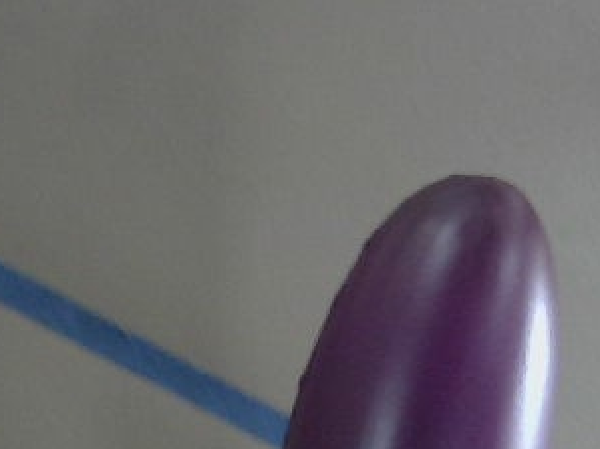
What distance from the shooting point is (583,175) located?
318 mm

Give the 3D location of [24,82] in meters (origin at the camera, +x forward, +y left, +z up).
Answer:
(0.282, 0.082, 0.042)

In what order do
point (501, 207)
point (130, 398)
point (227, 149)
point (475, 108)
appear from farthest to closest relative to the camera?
point (475, 108) → point (227, 149) → point (130, 398) → point (501, 207)

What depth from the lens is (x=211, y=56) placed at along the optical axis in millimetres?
297

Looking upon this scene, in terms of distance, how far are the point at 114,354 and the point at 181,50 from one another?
0.098 m

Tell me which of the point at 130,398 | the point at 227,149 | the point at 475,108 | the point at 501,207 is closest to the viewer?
the point at 501,207

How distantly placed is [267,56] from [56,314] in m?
0.106

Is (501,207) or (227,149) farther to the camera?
(227,149)

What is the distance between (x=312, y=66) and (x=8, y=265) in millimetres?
114

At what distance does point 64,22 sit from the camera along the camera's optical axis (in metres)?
0.289

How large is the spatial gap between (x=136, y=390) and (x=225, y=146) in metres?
0.080

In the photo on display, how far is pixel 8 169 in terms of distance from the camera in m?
0.275

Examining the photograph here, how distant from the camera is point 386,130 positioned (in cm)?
30.5

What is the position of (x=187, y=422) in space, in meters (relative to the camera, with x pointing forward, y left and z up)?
(0.269, 0.033, -0.058)

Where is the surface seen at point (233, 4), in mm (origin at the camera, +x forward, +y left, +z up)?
(303, 21, 71)

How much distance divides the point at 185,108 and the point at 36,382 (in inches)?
3.72

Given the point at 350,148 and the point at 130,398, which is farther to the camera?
the point at 350,148

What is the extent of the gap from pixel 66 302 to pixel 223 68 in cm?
8.9

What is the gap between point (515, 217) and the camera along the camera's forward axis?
13.6 cm

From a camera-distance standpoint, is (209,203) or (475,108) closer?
(209,203)

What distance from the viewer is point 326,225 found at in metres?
0.293

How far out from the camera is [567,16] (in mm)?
331

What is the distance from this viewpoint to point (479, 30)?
321 millimetres
